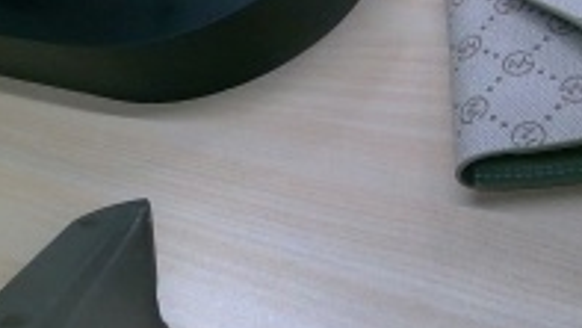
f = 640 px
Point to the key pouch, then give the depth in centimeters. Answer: (571, 36), 17.4cm
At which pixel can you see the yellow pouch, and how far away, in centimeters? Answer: Can't see any yellow pouch.
